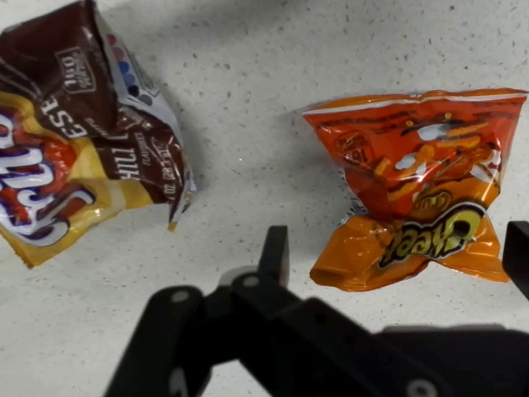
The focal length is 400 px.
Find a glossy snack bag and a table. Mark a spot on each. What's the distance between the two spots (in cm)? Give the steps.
Glossy snack bag: pixel (421, 193), depth: about 19.7 cm
Table: pixel (240, 138), depth: about 22.1 cm
Gap in the image plane: about 9.9 cm
Depth gap = 22.1 - 19.7 = 2.4 cm
Total distance = sqrt(gap in the image plane^2 + depth gap^2) = sqrt(9.9^2 + 2.4^2) = 10.2 cm
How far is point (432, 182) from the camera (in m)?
0.19
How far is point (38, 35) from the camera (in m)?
0.15
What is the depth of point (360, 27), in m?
0.19
